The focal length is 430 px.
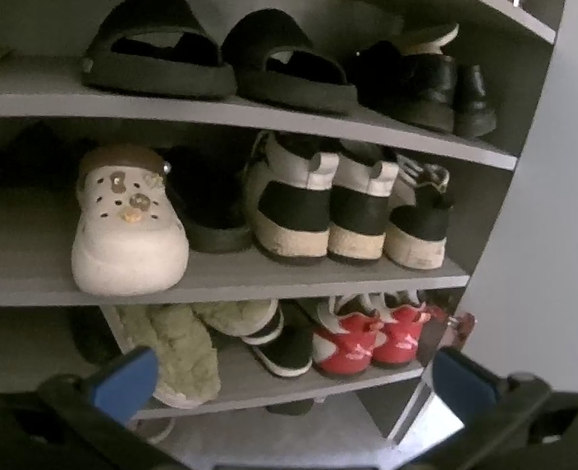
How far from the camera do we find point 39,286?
1.169 ft

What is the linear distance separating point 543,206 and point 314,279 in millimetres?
296

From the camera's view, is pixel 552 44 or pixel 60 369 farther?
pixel 60 369

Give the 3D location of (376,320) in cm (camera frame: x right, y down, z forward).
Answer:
(11.5, 11.2, 54.6)

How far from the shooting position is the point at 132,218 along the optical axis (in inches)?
14.23

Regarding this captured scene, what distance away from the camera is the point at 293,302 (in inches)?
24.29

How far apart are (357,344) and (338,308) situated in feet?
0.200

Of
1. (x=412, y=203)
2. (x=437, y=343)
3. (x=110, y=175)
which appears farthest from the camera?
(x=437, y=343)

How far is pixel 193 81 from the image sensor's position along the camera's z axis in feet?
0.999

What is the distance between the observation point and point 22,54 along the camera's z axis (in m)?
0.506

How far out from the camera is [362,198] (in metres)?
0.491

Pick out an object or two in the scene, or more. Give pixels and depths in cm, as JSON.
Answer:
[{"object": "shoe cabinet", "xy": [186, 288], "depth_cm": 41.0}]

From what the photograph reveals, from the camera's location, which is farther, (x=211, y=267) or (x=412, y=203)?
(x=412, y=203)

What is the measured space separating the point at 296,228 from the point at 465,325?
296 mm

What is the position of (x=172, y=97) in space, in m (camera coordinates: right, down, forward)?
(-0.092, -0.109, 0.317)

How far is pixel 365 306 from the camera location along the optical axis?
0.604 m

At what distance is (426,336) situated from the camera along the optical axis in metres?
0.634

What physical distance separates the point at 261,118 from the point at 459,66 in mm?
274
